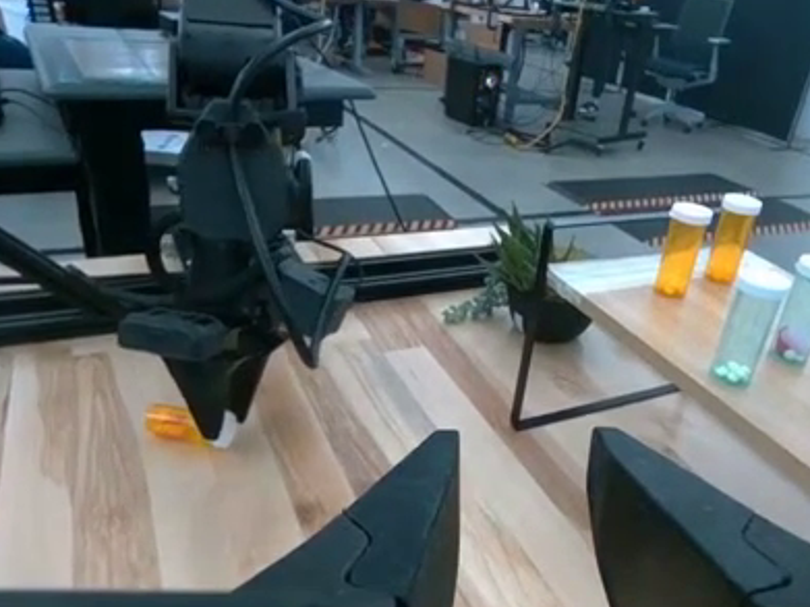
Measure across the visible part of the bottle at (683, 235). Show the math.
True size ≈ 6.3 cm
Edges: (665, 292), (694, 204)
Size in the image = sqrt((694 - 665)^2 + (292 - 204)^2) = 93 px
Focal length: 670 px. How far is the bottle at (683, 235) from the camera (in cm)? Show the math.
Distance = focal length * true size / size in the image = 670 * 6.3 / 93 = 45.4 cm
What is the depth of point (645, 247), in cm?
337.0
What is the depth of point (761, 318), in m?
0.359
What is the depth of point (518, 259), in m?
0.661
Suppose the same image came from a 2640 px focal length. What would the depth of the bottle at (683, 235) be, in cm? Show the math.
Distance = focal length * true size / size in the image = 2640 * 6.3 / 93 = 178.8 cm
